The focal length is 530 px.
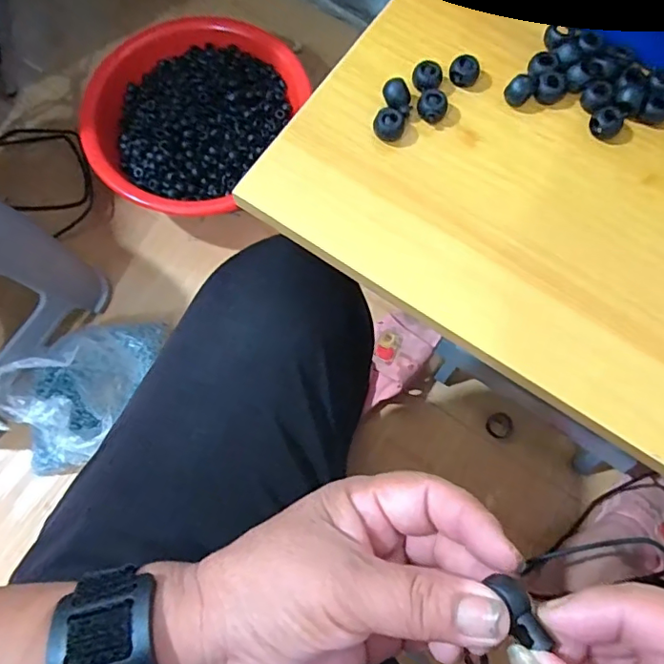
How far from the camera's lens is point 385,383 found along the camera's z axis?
749 millimetres

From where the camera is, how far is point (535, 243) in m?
0.294

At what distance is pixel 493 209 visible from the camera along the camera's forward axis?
0.982 ft

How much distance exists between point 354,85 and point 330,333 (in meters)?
0.154

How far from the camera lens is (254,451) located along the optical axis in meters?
0.327

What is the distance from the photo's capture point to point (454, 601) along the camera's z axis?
0.573ft

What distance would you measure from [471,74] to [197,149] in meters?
0.509

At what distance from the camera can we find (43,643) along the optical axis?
184 mm

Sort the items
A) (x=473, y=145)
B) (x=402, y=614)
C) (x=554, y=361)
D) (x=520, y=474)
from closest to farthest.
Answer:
(x=402, y=614) < (x=554, y=361) < (x=473, y=145) < (x=520, y=474)

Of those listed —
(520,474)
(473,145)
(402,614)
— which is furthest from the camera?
(520,474)

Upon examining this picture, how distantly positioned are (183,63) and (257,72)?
12.0 centimetres

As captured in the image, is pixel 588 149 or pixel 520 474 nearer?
pixel 588 149

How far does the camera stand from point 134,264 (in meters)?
0.829

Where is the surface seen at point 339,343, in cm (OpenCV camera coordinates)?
(0.5, 0.8, 36.9)

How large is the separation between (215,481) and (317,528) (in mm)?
132

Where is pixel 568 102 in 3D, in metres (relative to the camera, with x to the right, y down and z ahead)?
(0.142, -0.138, 0.320)

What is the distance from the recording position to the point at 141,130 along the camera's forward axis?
2.541ft

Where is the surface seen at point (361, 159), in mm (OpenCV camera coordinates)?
(17, -101, 312)

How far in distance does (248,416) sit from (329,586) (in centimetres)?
16.2

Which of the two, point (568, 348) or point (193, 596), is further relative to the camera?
point (568, 348)

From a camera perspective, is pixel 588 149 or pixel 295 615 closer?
pixel 295 615

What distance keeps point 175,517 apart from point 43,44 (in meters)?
1.085

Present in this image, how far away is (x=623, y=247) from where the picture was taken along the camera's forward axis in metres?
0.291
